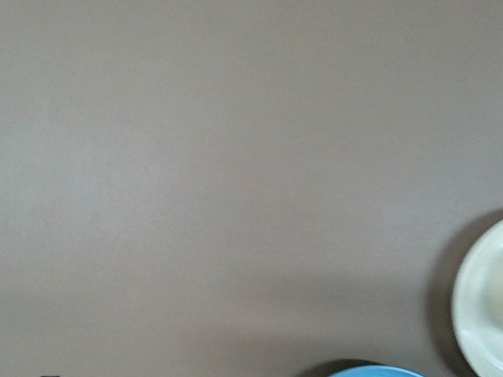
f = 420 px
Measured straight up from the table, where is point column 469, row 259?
~1.5 centimetres

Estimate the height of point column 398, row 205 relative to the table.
~0.0 centimetres

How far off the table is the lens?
~42.9 centimetres

